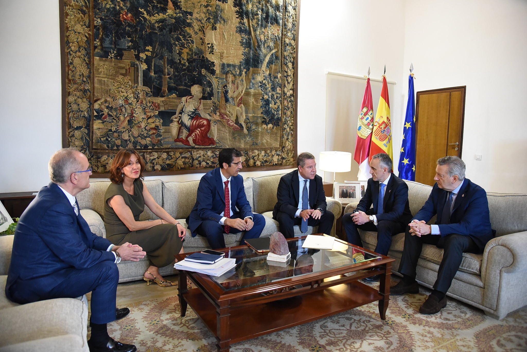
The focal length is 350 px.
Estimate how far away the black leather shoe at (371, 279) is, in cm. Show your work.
Edges: (362, 280), (379, 275)
Actual span parallel to the image plane ~ 16.3 cm
Span in the image = sqrt((379 - 362)**2 + (280 - 275)**2) = 18 px
Depth = focal length * actual span / span in the image = 350 * 16.3 / 18 = 316.9 cm
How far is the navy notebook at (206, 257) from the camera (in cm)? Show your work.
Edges: (184, 259), (222, 256)
Actual span parallel to the image plane ~ 24.2 cm
Span in the image = sqrt((222 - 184)**2 + (259 - 256)**2) = 38 px
Depth = focal length * actual span / span in the image = 350 * 24.2 / 38 = 222.9 cm
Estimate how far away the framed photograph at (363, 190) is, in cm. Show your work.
Edges: (360, 180), (361, 198)
Actual span parallel to the image plane ~ 22.3 cm
Span in the image = sqrt((361 - 360)**2 + (198 - 180)**2) = 18 px
Depth = focal length * actual span / span in the image = 350 * 22.3 / 18 = 433.6 cm
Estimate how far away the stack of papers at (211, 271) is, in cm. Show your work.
Edges: (173, 267), (235, 264)
Actual span parallel to the image plane ~ 37.9 cm
Span in the image = sqrt((235 - 173)**2 + (267 - 264)**2) = 62 px
Depth = focal length * actual span / span in the image = 350 * 37.9 / 62 = 214.0 cm
